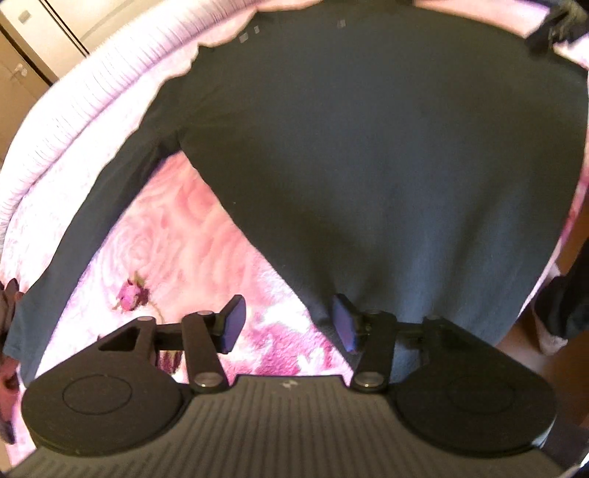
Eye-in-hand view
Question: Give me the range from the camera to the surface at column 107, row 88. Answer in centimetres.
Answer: About 50.8 centimetres

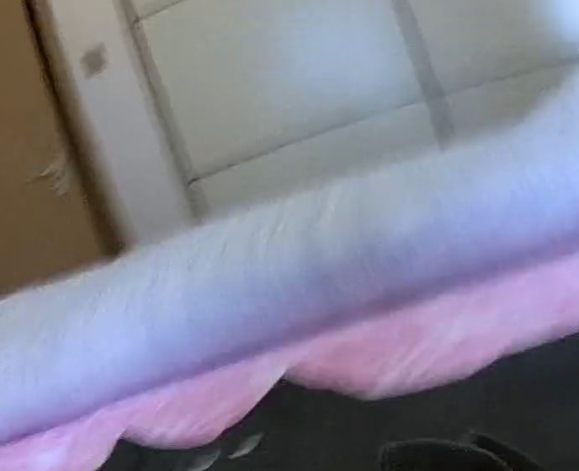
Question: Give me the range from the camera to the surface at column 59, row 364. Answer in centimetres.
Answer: About 72.7 centimetres

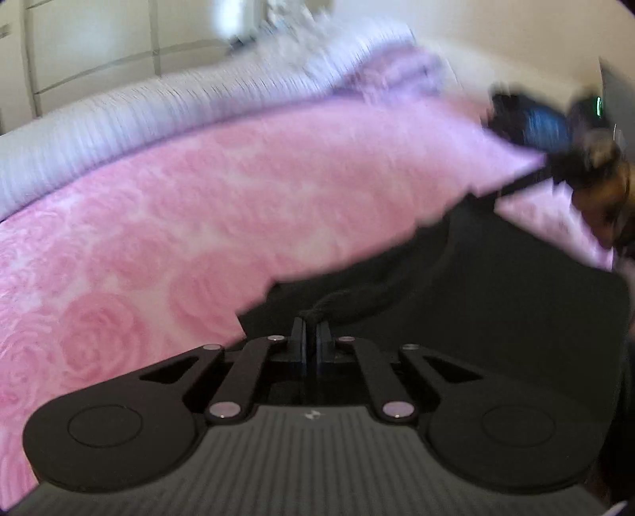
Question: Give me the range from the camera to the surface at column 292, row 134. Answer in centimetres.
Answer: About 58.3 centimetres

